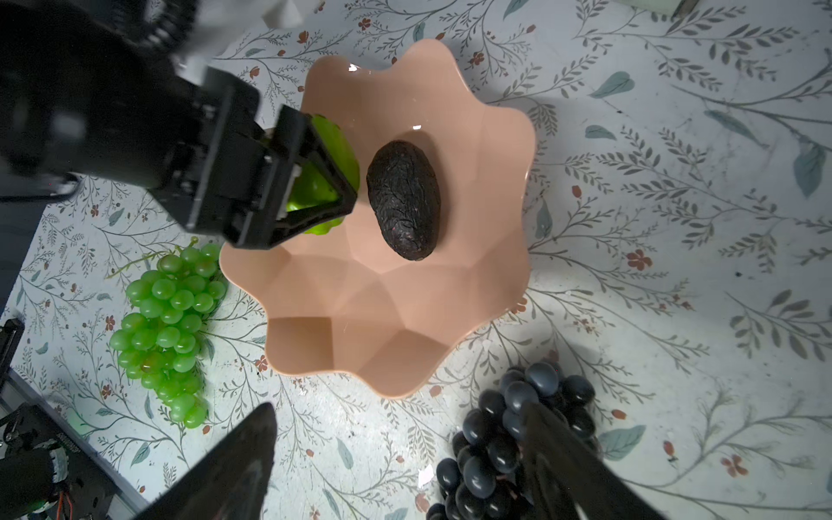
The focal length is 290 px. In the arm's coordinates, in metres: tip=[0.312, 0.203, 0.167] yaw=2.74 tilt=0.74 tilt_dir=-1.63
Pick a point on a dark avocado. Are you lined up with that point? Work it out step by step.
Dark avocado: pixel (403, 200)
Going straight down, the gripper lands at: (458, 364)
Gap right in the picture ≈ -0.030 m
Gap up in the picture ≈ 0.112 m
Picture right, in the arm's axes = (cos(yaw), sin(yaw)) = (cos(2.74), sin(2.74)) = (-0.920, 0.391)
Picture up, in the arm's axes = (-sin(yaw), cos(yaw)) = (-0.391, -0.920)
Move = gap right * picture right + gap up * picture up = -0.030 * (-0.920, 0.391) + 0.112 * (-0.391, -0.920) = (-0.016, -0.115) m
New position = tip + move = (0.312, 0.203) + (-0.016, -0.115) = (0.296, 0.088) m
Distance to move = sqrt((-0.016)^2 + (-0.115)^2) = 0.116 m
Lined up (within 0.02 m)? 0.116 >= 0.02, so no
